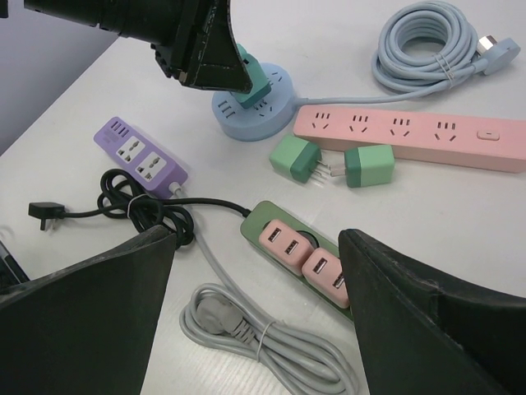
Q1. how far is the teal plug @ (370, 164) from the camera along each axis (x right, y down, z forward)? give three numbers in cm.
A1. 10.4, -2.8, 30.7

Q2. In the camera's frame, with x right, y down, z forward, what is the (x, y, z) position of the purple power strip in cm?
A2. -16.8, -5.6, 42.3

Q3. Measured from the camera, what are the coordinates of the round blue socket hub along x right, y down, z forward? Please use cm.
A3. -0.7, -8.4, 38.6

